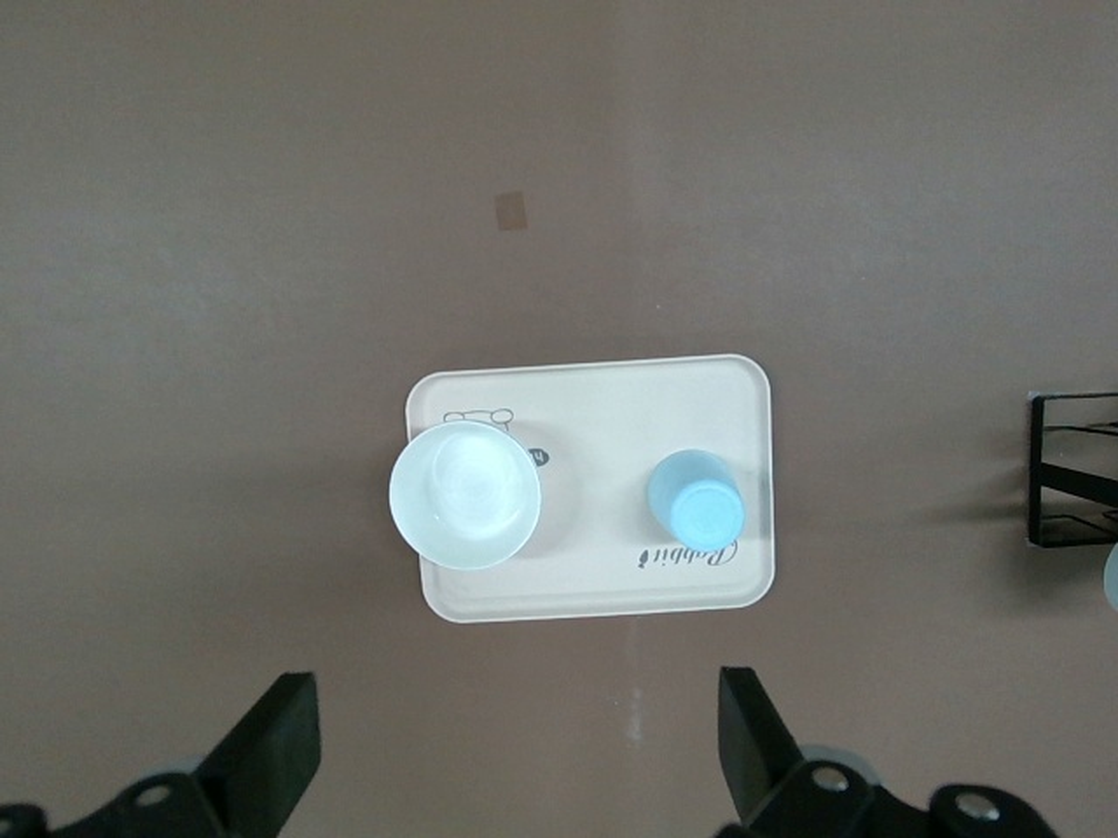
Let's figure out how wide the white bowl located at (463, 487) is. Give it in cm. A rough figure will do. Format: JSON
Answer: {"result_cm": 12}
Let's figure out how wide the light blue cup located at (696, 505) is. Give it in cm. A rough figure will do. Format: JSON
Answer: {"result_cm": 6}
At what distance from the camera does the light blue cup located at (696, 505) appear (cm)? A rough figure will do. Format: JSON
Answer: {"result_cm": 50}
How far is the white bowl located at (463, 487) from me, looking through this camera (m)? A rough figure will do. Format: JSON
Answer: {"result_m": 0.57}
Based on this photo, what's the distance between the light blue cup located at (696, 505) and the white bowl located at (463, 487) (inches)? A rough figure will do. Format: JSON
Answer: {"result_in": 8}
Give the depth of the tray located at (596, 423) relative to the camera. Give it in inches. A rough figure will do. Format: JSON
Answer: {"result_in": 23}
